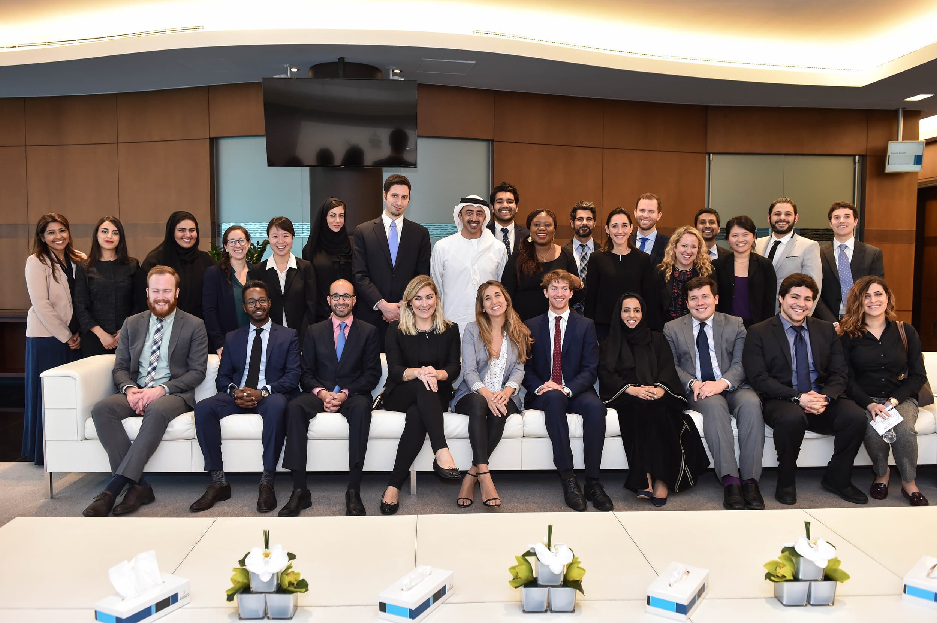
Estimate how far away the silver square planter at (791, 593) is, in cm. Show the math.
Endpoints: (774, 593), (808, 593)
True size ≈ 10.5 cm
Size in the image = 808 - 774 = 34 px
Focal length ≈ 710 px
Depth = focal length × true size / size in the image = 710 × 10.5 / 34 = 219.3 cm
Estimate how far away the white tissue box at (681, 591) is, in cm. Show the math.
Endpoints: (646, 590), (708, 590)
True size ≈ 18.3 cm
Size in the image = 708 - 646 = 62 px
Depth = focal length × true size / size in the image = 710 × 18.3 / 62 = 209.6 cm
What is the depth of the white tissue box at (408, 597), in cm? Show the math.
Endpoints: (382, 619), (450, 571)
True size ≈ 24.4 cm
Size in the image = √((450 - 382)² + (619 - 571)²) = 83 px
Depth = focal length × true size / size in the image = 710 × 24.4 / 83 = 208.7 cm
